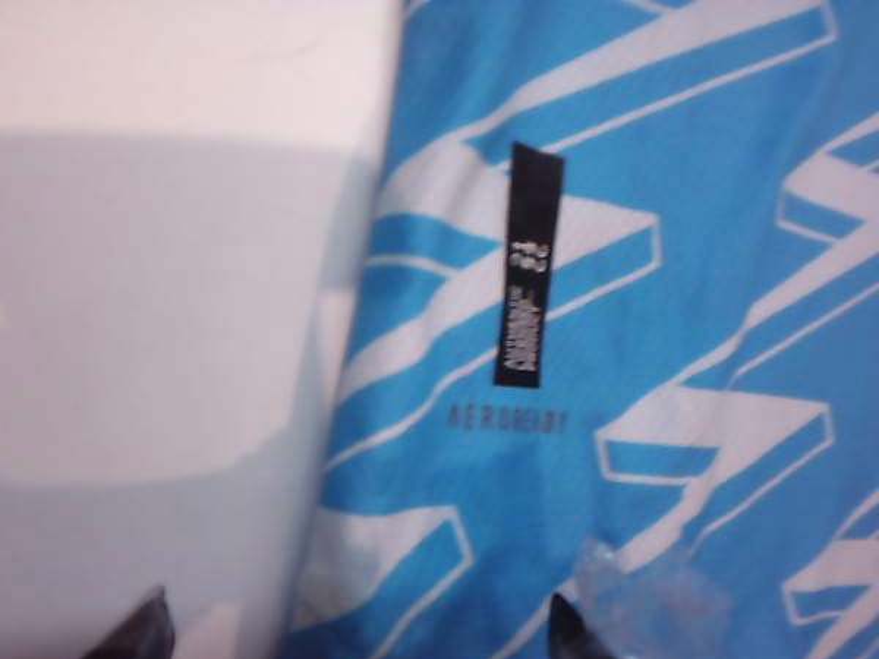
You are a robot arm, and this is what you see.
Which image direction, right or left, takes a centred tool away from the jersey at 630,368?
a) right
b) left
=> b) left
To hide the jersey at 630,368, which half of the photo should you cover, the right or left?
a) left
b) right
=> b) right
